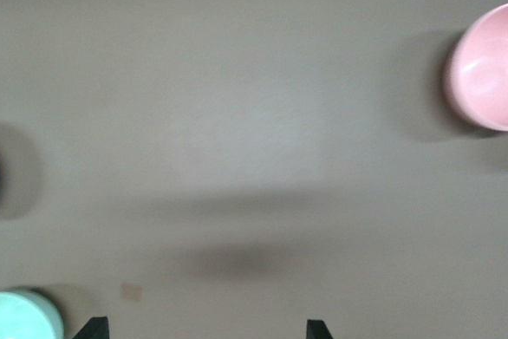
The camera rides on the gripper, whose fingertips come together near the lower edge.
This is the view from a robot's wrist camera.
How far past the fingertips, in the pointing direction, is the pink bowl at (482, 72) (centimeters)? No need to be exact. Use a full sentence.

Ignoring sideways offset, the pink bowl at (482, 72) is ahead of the fingertips along the approach axis by 26 centimeters.

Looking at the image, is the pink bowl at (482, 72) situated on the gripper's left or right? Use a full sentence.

To bring the tool in line with the pink bowl at (482, 72), nudge it right.

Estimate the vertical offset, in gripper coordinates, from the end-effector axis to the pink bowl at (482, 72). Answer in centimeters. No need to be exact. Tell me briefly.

It's 19 centimeters up in the gripper's frame.

